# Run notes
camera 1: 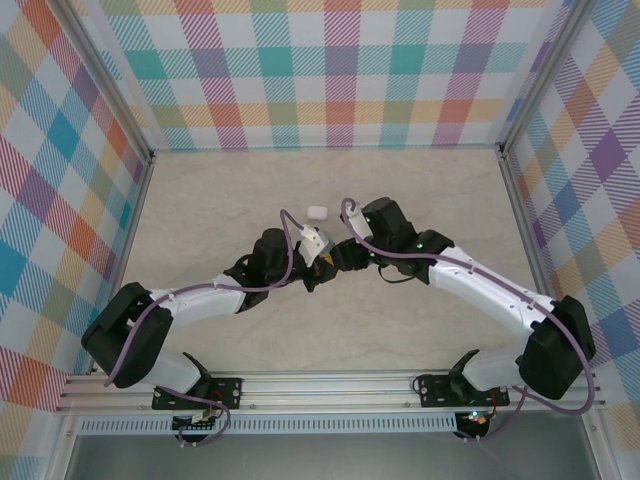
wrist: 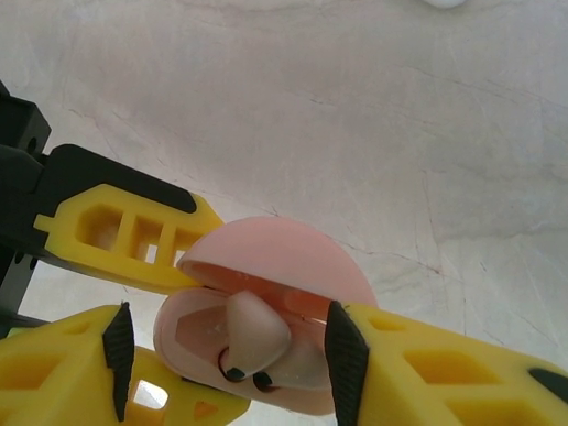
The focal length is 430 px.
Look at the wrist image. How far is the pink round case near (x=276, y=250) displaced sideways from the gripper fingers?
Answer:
right 1.1 cm
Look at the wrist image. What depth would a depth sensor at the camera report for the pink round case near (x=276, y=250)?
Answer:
9.7 cm
